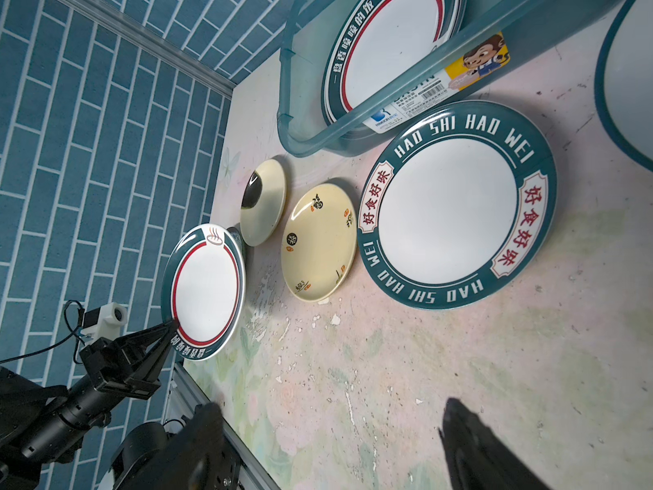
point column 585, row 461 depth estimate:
6.9 inches
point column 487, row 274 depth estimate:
8.9 inches
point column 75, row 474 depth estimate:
23.9 inches
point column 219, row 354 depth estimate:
21.9 inches
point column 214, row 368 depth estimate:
22.3 inches
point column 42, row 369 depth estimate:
22.4 inches
